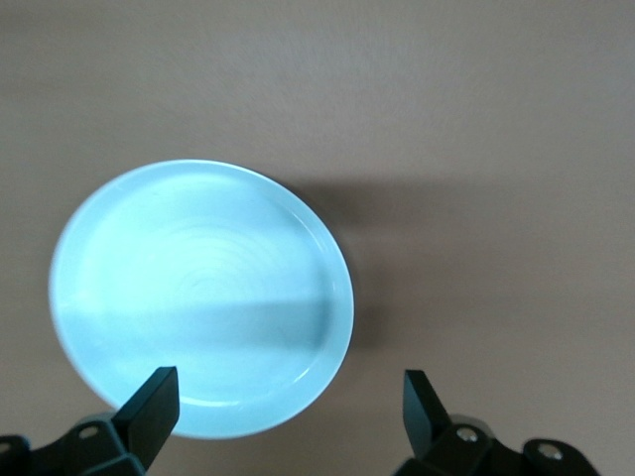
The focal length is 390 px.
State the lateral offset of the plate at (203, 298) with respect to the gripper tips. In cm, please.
6.4 cm left

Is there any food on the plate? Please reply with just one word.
No

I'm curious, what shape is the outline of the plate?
The plate has a round outline.

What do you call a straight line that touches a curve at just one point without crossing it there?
It is called a tangent.

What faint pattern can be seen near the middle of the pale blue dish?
Faint concentric rings are visible near its middle.

